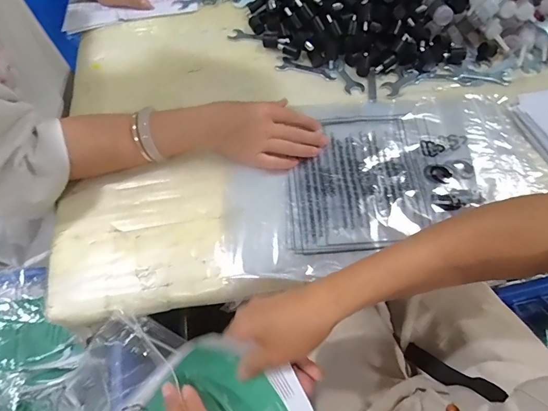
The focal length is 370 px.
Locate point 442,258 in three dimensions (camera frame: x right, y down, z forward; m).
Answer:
(0.141, 0.045, 0.302)

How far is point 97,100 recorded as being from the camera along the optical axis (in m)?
0.546

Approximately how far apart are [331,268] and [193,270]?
0.151m

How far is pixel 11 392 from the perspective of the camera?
0.647 metres

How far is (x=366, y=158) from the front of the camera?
1.521 ft

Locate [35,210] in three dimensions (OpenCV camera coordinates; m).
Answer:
(-0.265, 0.006, 0.440)

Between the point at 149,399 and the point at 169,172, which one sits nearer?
the point at 149,399

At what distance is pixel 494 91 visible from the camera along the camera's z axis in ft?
1.679

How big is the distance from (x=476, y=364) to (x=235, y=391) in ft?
0.984

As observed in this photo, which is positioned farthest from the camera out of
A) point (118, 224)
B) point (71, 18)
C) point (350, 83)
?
point (71, 18)

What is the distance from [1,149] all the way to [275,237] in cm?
29.1

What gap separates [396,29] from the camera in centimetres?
52.8

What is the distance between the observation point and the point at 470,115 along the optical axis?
47.9 cm

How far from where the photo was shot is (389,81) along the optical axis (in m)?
0.528

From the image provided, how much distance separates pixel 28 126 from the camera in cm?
42.6

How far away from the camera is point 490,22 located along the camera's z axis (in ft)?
1.717

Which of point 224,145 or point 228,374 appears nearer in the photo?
point 228,374

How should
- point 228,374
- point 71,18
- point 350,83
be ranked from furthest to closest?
point 71,18, point 350,83, point 228,374

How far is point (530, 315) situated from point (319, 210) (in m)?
0.677

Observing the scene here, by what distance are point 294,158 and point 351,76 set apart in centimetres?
17.1

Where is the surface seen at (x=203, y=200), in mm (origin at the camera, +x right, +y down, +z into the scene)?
(-82, -6, 445)

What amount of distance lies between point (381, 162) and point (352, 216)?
88 mm

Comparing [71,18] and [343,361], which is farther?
[71,18]
